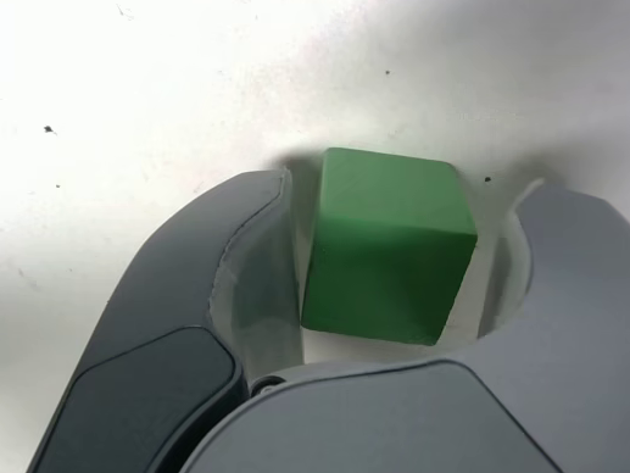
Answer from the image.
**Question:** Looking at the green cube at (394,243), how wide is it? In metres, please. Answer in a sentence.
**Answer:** Width-wise, the green cube at (394,243) comes in at 0.04 metres.

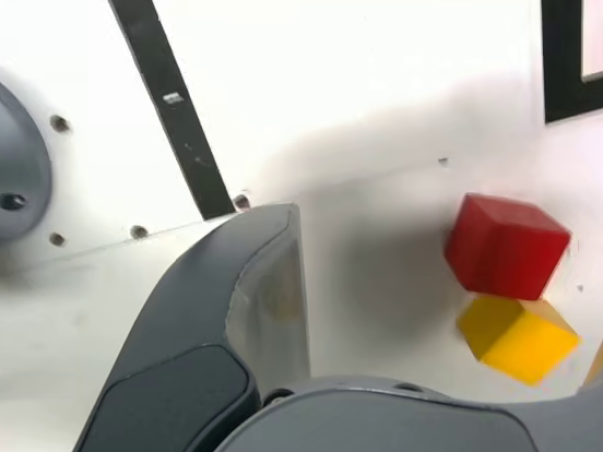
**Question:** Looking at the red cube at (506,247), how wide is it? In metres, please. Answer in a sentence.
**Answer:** Width-wise, the red cube at (506,247) comes in at 0.05 metres.

